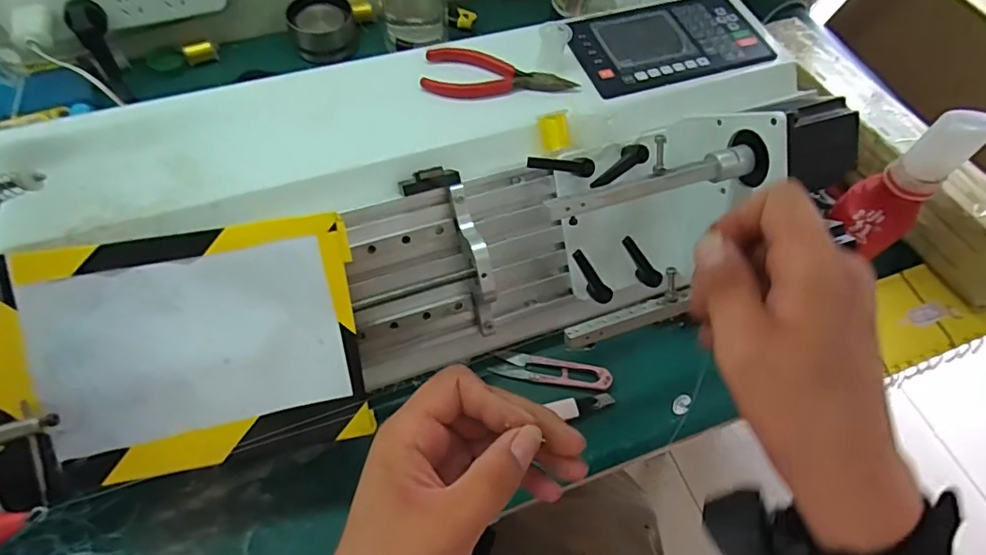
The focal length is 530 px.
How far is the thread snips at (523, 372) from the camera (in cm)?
45.0
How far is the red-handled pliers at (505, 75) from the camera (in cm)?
43.0
